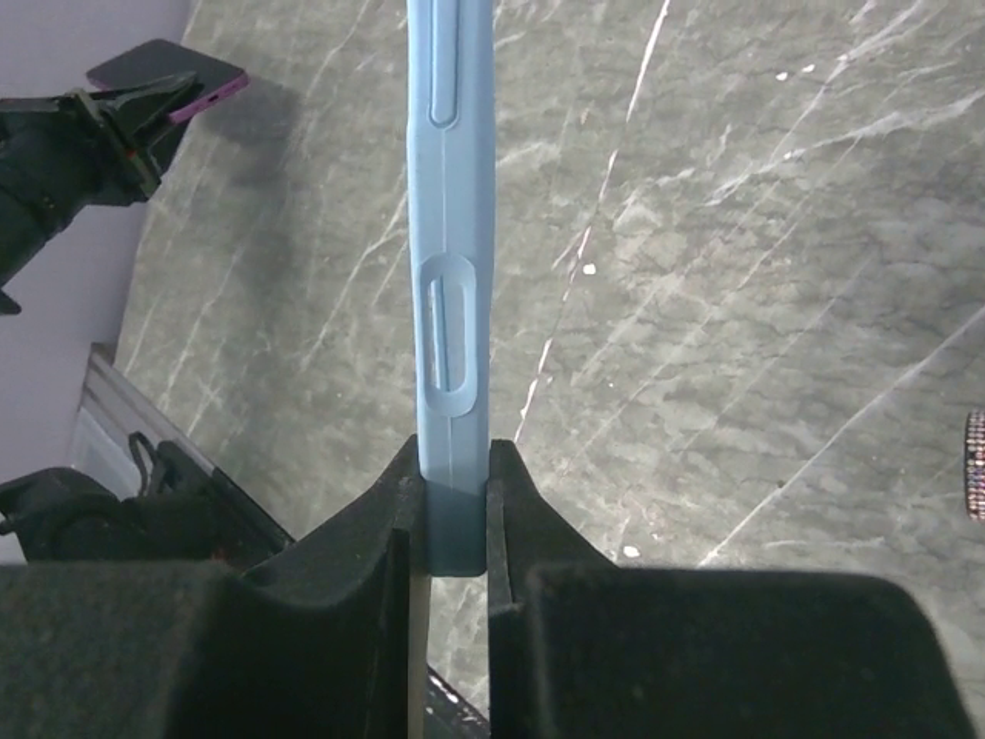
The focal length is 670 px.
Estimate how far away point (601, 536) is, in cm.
33.5
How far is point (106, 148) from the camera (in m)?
0.430
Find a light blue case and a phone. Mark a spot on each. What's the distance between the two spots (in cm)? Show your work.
Light blue case: at (451, 50), depth ≈ 9.2 cm
Phone: at (157, 60), depth ≈ 51.4 cm
Offset across the image ≈ 31.8 cm
Depth offset = 51.4 − 9.2 = 42.2 cm
Straight-line distance = √(offset across the image² + depth offset²) = √(31.8² + 42.2²) = 52.8 cm
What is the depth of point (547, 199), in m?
0.363
